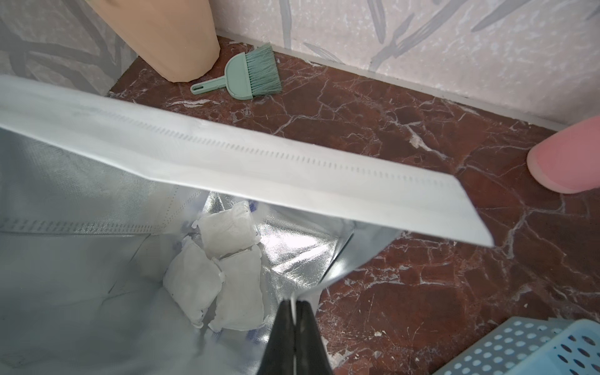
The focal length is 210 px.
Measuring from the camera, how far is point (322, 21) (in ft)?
1.383

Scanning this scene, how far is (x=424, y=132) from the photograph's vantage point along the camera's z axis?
0.378m

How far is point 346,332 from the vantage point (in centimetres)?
29.3

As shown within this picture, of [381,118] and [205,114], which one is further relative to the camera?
[205,114]

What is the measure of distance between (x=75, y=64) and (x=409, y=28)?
716 mm

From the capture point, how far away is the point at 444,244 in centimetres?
31.6

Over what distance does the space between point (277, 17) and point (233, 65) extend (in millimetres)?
134

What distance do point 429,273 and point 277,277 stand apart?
223 mm

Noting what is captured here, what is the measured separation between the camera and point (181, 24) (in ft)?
1.220

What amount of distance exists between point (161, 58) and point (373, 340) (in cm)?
57.8

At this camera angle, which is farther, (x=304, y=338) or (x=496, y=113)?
(x=496, y=113)

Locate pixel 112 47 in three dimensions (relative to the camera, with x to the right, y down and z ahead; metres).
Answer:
(-0.460, -0.337, 0.535)

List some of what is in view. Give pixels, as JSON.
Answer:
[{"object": "flap lid", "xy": [259, 168]}]

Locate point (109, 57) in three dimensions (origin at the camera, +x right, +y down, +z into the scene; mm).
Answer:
(-468, -311, 536)

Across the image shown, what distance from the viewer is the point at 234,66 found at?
47.0 cm

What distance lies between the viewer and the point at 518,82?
1.176 feet

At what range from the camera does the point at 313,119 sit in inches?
16.22

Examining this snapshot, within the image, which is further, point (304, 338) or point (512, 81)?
point (512, 81)
